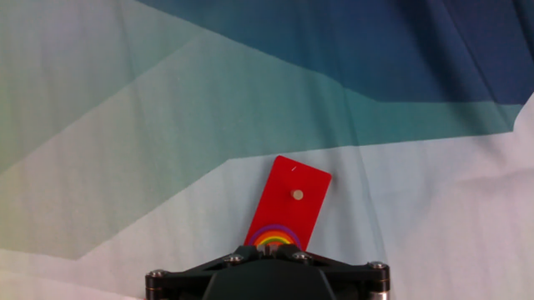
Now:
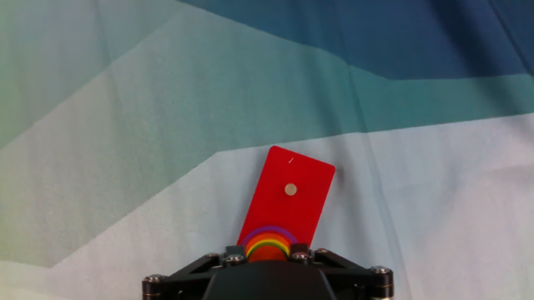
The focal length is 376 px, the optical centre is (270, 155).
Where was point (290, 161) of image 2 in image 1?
[293, 169]
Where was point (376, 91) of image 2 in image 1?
[367, 111]
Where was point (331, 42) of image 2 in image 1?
[330, 68]
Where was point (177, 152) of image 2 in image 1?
[193, 158]
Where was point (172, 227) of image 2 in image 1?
[187, 224]
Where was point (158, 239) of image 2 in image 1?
[174, 235]
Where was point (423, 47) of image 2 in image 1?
[407, 75]
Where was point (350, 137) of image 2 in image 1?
[344, 149]
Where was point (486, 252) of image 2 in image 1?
[456, 250]
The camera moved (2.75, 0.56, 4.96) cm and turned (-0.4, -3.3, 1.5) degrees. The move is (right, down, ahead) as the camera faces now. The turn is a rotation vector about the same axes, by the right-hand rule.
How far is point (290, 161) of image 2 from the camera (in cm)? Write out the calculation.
Match in image 1: (293, 169)
Lens distortion: small
Without the rotation = (293, 169) rotated by (0.4, 3.3, -1.5) degrees = (315, 166)
Disparity in x = 315 - 290 = 25 px
Pixels from centre = 315 - 270 = 45 px
Depth = (focal length · move right - pixels from centre · move ahead) / disparity = (376 · 2.75 - 45 · 4.96) / 25 = (1034 - 223.2) / 25 = 810.8 / 25 = 32.4 cm
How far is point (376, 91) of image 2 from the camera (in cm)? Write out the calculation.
Match in image 1: (367, 111)
Lens distortion: small
Without the rotation = (367, 111) rotated by (0.4, 3.3, -1.5) degrees = (389, 105)
Disparity in y = 105 - 91 = 14 px
Pixels from centre = 105 - 155 = -50 px
Depth = (focal length · move down - pixels from centre · move ahead) / disparity = (376 · 0.56 - (-50) · 4.96) / 14 = (210.56 - (-248)) / 14 = 458.56 / 14 = 32.8 cm
